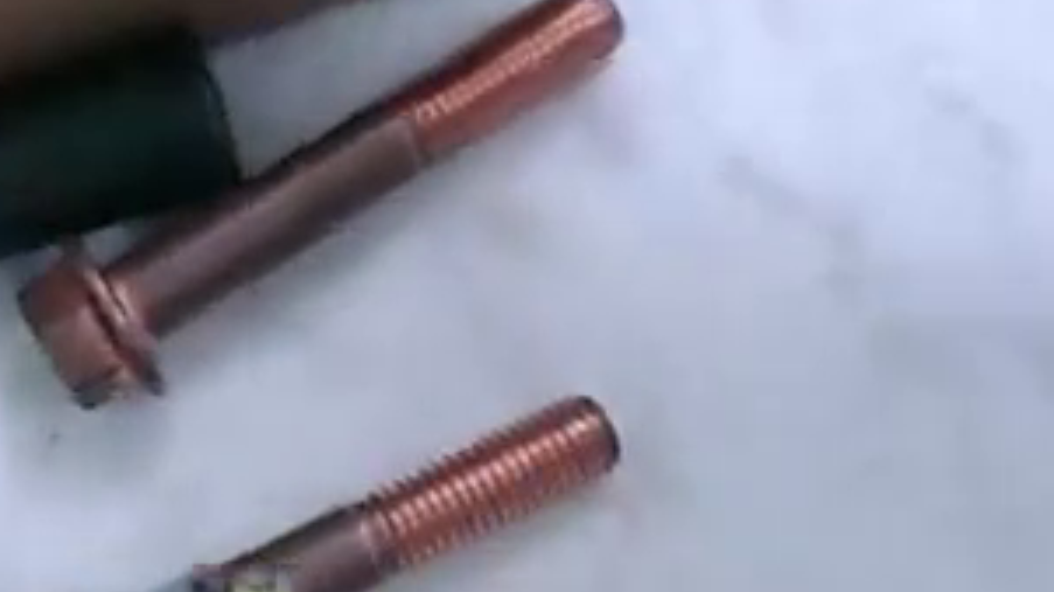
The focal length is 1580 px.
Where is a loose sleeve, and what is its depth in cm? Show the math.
Position in the image: (68, 148)
Endpoints: (44, 67), (95, 228)
Size in the image = √((95 − 44)² + (228 − 67)²) = 169 px
True size ≈ 2.2 cm
Depth = focal length × true size / size in the image = 1580 × 2.2 / 169 = 20.6 cm
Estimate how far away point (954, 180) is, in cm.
24.2
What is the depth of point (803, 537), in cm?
22.1
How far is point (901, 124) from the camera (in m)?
0.24
